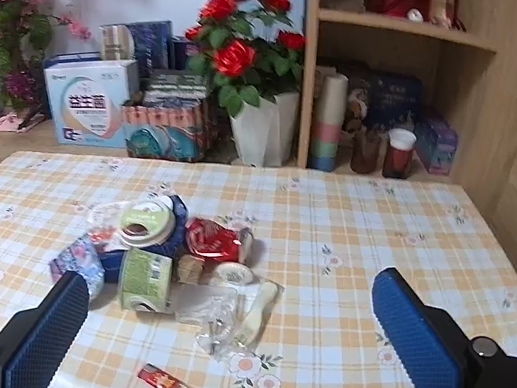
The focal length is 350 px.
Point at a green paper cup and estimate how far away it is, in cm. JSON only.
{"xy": [146, 280], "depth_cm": 39.1}
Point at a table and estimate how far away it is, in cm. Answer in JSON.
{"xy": [375, 244], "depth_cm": 56.8}
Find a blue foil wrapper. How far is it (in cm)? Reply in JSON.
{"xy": [78, 263], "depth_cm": 48.0}
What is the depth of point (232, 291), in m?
0.464
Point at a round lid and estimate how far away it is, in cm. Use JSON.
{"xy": [143, 224], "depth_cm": 50.3}
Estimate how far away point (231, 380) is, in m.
0.361
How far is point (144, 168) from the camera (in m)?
0.795
